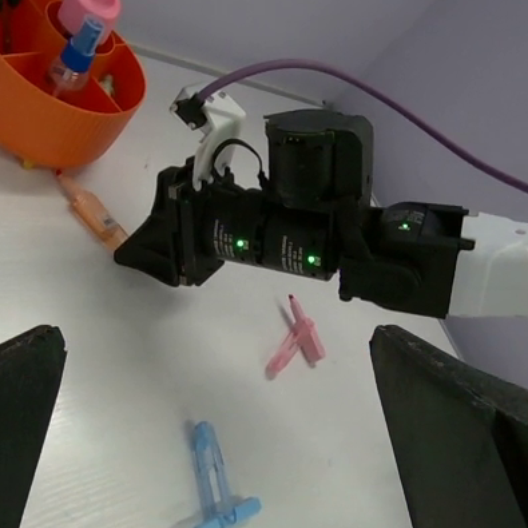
What's the along-axis gap between the gripper tips and the orange tub at (59, 134)?
[A] 147 millimeters
[B] 583 millimeters
[C] 74 millimeters
[D] 292 millimeters
Answer: D
Need the left-right offset of the orange tub at (59, 134) wrt the fingertips.
[A] left by 143 millimeters
[B] right by 143 millimeters
Answer: A
Along the tool's pointing axis, how far past the tip is the blue pen at (222, 515)?
[A] 16 millimeters
[B] 31 millimeters
Answer: B
